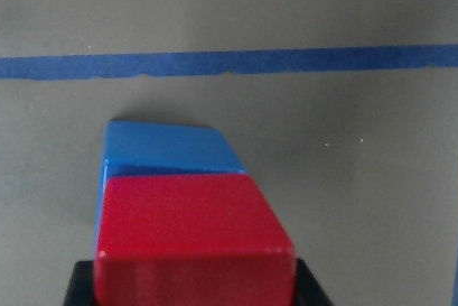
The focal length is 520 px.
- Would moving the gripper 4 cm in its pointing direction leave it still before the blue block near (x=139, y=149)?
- No
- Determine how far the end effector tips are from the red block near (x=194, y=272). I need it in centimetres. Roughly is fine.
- 4 cm
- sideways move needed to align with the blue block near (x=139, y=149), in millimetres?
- Left 16 mm
